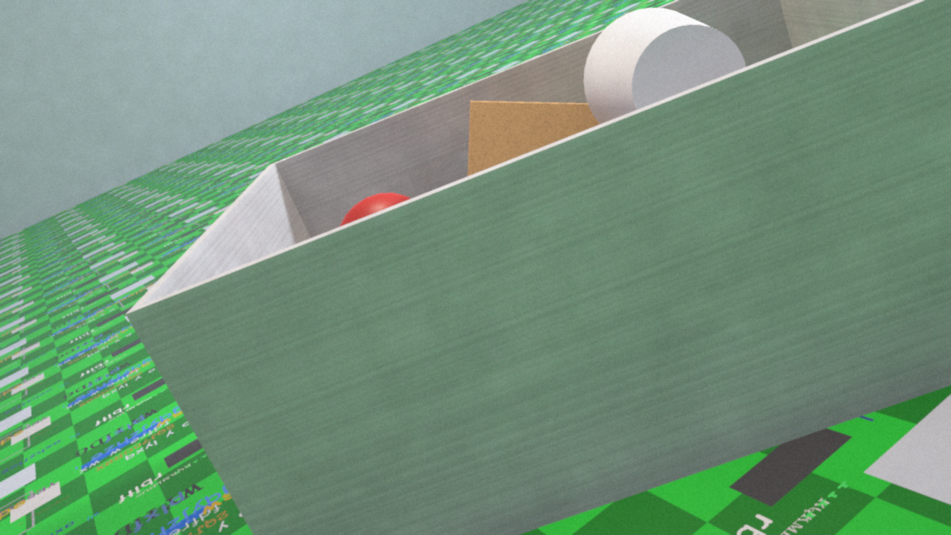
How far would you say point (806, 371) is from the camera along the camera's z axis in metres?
0.379

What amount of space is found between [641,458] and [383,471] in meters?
0.120

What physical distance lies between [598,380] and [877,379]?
127 mm

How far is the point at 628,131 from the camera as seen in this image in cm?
34.2

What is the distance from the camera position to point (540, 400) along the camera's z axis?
0.381m

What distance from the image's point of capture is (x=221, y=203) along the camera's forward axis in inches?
70.52

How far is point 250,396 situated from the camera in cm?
37.7

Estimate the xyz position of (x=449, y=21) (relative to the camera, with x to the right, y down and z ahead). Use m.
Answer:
(-0.119, -1.137, 3.918)

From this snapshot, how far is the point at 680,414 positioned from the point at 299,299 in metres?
0.178

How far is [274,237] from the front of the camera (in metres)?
0.575

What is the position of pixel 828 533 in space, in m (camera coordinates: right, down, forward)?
(0.138, 0.104, 0.332)

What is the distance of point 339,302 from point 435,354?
4.8 cm

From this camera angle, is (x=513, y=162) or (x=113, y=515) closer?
(x=513, y=162)

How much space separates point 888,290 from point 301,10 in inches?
138.69

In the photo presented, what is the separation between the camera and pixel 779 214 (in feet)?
1.165

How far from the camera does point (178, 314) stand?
363 mm

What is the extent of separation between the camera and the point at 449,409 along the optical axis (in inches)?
15.01

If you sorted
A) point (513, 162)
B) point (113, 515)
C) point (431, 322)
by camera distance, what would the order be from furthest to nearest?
1. point (113, 515)
2. point (431, 322)
3. point (513, 162)

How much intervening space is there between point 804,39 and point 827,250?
0.288 metres

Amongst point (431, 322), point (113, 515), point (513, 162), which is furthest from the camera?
point (113, 515)

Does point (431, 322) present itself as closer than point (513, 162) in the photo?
No

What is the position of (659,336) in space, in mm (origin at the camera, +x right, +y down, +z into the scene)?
(81, 31, 372)
